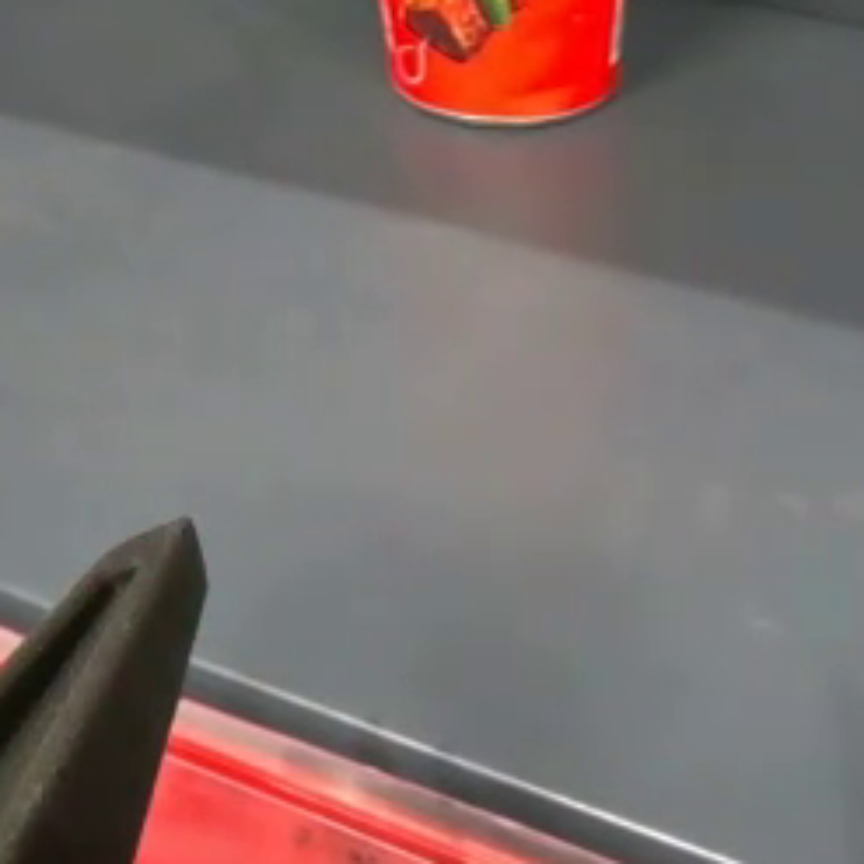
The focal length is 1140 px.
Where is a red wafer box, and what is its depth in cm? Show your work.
Position in the image: (498, 33)
Endpoints: (390, 47), (617, 47)
Apparent size = 617 - 390 = 227 px
Actual size ≈ 6.8 cm
Distance = focal length · actual size / apparent size = 1140 · 6.8 / 227 = 34.1 cm
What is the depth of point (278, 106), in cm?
34.5
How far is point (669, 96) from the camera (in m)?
0.358
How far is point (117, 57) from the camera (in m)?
0.364
